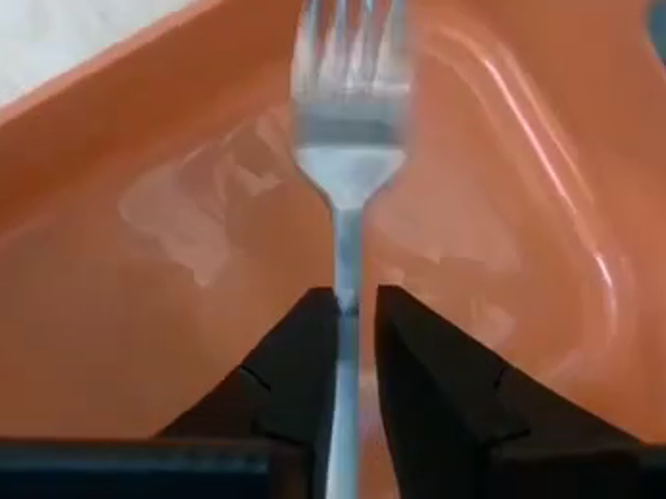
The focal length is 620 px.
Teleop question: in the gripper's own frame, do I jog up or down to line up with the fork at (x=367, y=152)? up
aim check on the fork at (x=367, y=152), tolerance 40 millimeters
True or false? true
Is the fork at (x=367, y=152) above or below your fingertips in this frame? above
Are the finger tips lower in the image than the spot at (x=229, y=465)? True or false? false
